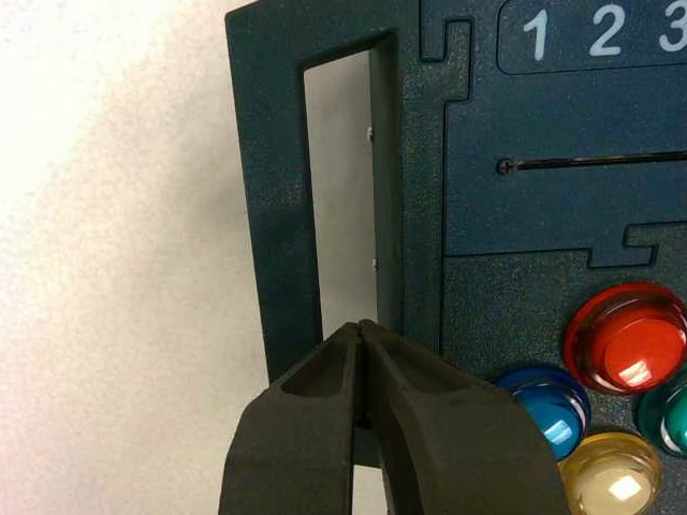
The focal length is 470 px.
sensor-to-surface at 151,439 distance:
224 mm
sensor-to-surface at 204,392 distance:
216 mm
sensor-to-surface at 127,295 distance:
196 mm
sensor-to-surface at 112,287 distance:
195 mm
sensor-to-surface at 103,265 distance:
191 mm
